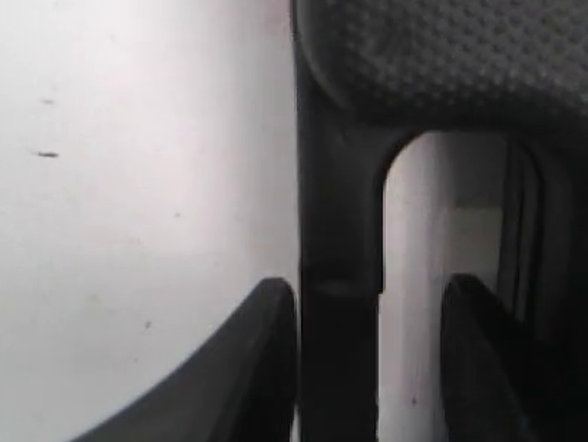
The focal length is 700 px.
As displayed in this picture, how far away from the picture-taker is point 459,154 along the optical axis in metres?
0.142

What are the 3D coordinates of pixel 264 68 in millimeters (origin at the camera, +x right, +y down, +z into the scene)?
(-6, -30, 137)

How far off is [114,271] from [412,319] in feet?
0.211

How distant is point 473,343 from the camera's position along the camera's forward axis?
9.2cm

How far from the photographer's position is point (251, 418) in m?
0.085

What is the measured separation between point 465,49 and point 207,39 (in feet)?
0.223

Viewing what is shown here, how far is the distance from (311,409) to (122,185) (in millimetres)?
59

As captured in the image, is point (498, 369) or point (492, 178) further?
point (492, 178)

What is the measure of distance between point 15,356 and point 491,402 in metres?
0.112

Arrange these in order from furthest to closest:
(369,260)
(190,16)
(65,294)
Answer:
(65,294) → (190,16) → (369,260)

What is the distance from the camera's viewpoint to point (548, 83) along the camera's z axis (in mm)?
81

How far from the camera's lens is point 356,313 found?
0.117m

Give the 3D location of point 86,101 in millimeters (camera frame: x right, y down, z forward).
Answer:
(-40, -23, 140)

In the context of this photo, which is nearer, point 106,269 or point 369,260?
point 369,260

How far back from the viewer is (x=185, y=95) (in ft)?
0.456

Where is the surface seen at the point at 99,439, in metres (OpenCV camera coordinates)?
(-0.019, 0.022, 0.074)

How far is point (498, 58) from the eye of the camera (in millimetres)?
80

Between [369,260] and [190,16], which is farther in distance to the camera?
[190,16]

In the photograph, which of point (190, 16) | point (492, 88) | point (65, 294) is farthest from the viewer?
point (65, 294)

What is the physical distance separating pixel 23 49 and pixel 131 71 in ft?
0.064

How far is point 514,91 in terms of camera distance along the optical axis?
82 millimetres

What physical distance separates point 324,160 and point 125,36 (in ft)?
0.177

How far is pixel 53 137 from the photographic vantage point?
0.467 ft
